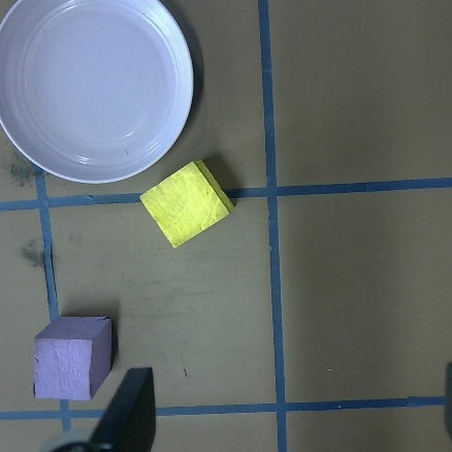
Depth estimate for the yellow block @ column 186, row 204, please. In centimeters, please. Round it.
44 centimeters or so.
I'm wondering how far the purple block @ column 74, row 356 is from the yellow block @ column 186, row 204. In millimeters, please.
184 millimeters or so.
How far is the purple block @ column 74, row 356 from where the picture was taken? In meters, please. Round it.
Roughly 0.46 meters.
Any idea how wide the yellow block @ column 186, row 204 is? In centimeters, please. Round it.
7 centimeters or so.
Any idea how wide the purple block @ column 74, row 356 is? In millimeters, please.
Approximately 78 millimeters.
